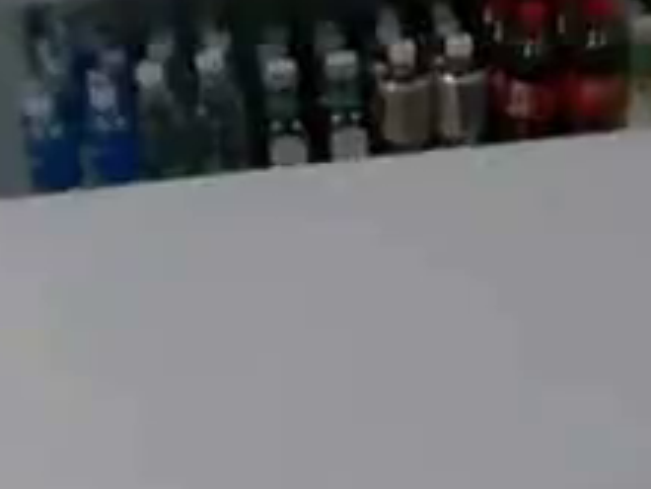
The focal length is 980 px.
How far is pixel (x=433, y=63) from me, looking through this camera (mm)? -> 1202
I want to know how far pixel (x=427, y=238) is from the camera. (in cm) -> 37.8
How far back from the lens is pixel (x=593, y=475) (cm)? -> 26.0
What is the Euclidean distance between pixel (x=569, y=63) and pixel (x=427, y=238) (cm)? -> 88.1
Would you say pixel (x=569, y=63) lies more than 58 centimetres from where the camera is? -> yep
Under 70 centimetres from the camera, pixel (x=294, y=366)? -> yep
